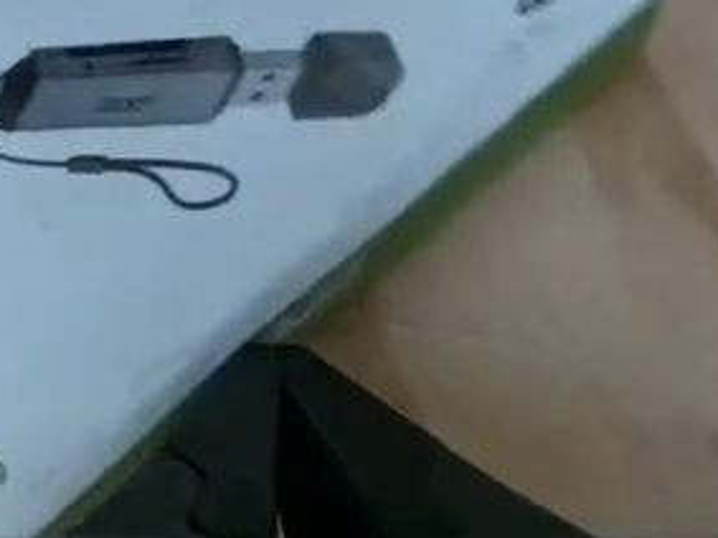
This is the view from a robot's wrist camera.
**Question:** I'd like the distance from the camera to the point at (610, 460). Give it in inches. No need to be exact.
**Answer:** 5 inches

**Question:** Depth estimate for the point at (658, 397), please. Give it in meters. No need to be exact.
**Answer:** 0.12 meters

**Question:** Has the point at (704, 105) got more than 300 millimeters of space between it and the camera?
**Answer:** No

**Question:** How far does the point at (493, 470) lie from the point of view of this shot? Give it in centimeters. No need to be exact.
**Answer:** 12 centimeters

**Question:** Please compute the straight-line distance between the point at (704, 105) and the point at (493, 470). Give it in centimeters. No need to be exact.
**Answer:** 6 centimeters

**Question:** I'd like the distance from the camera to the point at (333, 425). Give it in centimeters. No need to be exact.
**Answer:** 8 centimeters

